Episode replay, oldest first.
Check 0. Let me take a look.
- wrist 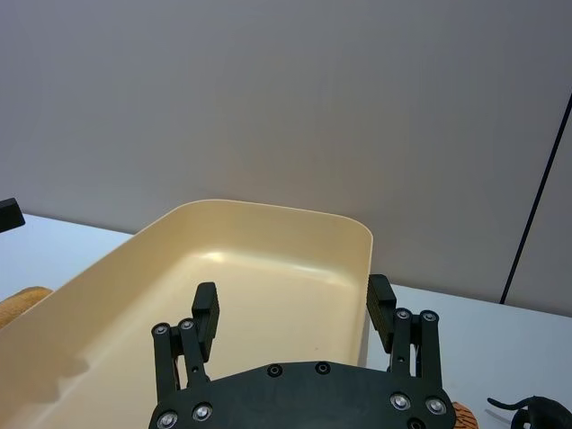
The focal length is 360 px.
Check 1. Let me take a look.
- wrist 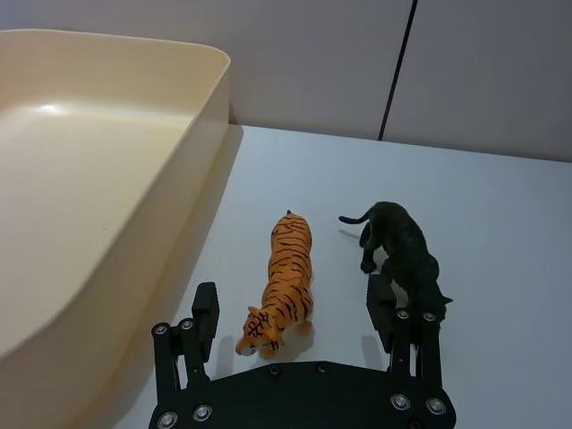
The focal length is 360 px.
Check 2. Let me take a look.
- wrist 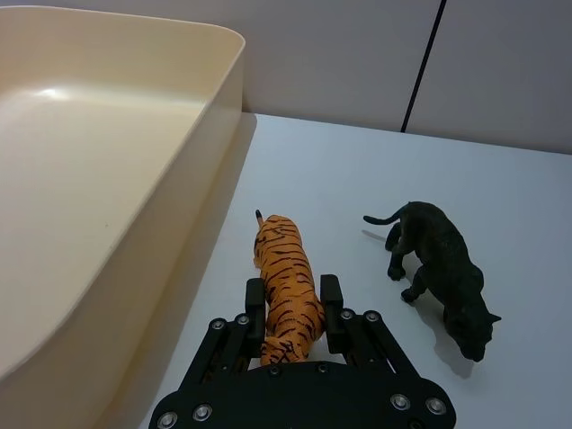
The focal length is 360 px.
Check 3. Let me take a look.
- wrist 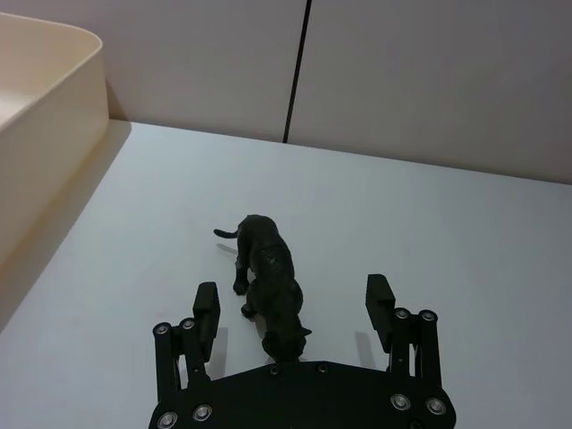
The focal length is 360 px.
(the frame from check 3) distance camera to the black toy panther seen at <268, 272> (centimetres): 17.5
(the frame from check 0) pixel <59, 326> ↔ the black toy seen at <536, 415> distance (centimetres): 36.8
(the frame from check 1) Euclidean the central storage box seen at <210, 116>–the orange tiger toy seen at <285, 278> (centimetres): 14.9
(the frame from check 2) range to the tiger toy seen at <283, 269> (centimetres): 16.9
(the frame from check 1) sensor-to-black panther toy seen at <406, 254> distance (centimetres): 20.0
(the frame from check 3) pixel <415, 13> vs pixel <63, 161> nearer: pixel <63, 161>
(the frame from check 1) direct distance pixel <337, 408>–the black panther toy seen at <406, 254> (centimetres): 11.7
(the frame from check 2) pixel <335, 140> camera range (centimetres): 34.5
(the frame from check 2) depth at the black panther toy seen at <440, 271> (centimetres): 17.8
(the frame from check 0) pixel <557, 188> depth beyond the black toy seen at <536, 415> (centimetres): 9.6
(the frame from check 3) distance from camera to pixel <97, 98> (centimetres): 27.9
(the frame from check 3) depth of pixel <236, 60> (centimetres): 32.0
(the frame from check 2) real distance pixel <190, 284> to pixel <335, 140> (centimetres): 20.1
